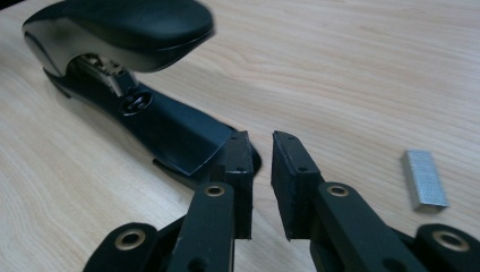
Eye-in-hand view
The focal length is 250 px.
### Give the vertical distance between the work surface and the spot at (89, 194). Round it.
0.00 metres

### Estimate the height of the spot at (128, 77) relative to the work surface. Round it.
0.04 metres

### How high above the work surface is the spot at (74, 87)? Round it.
0.02 metres

